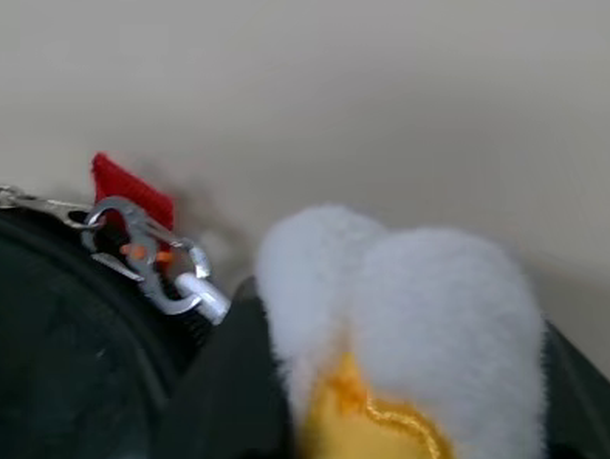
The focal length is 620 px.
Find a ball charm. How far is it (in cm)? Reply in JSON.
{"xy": [403, 379], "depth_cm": 6.3}
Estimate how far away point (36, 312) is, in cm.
10.1
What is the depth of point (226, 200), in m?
0.124
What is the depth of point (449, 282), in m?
0.067
